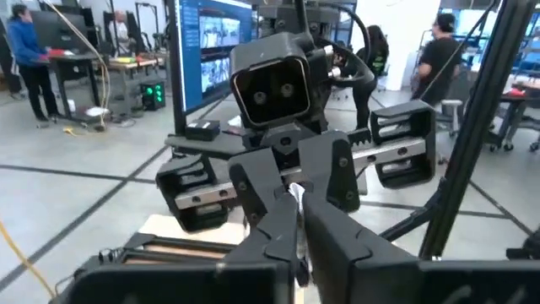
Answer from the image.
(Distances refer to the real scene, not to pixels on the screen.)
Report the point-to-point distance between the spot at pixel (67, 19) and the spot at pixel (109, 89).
approx. 1.03 metres

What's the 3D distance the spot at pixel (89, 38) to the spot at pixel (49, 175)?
approx. 2.28 metres

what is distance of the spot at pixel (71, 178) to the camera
approx. 2.68 metres

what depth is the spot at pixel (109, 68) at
approx. 4.14 metres

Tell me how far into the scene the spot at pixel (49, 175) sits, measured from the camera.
approx. 2.71 metres

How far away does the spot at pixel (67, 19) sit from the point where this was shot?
approx. 3.59 metres

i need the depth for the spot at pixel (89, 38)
approx. 3.91 metres

